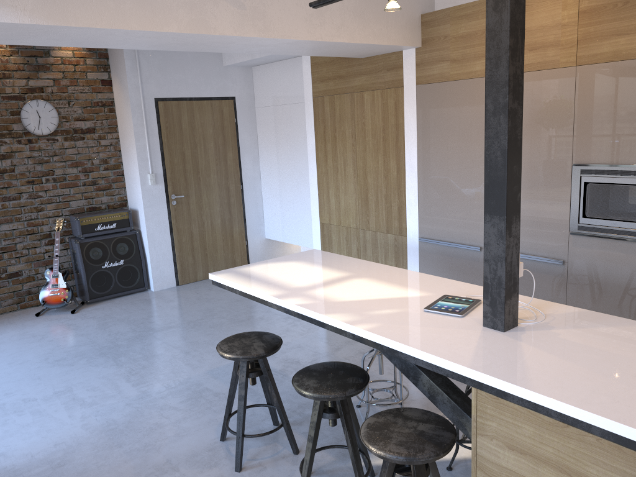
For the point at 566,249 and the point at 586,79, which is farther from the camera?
the point at 566,249

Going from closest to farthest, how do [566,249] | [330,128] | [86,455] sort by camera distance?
[86,455] < [566,249] < [330,128]

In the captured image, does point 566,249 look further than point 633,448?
Yes

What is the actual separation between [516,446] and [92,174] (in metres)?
5.54

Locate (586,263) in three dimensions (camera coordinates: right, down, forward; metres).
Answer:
(1.61, 0.10, 3.31)

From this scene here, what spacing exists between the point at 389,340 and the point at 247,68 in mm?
5235

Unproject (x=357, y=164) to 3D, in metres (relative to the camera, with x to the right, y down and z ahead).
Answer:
(0.34, -0.71, 4.72)

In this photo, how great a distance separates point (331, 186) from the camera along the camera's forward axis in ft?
16.5

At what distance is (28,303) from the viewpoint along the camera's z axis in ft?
19.3

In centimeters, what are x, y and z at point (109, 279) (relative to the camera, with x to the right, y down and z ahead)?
(-228, 36, 603)

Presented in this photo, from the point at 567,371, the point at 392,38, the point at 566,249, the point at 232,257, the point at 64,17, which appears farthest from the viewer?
the point at 232,257

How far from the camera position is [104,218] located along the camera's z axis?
5.96 meters

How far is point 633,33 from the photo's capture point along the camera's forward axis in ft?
9.48

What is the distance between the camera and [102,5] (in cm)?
260

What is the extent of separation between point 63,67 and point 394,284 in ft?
15.4

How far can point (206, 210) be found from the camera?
21.4 feet

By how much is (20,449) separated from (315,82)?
3.61 m

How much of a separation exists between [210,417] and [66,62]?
4.31 m

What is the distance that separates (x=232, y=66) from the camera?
650cm

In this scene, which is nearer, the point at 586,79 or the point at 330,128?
the point at 586,79

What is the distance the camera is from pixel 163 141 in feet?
20.0

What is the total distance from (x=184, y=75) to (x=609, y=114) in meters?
4.54

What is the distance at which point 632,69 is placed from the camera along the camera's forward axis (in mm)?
2922
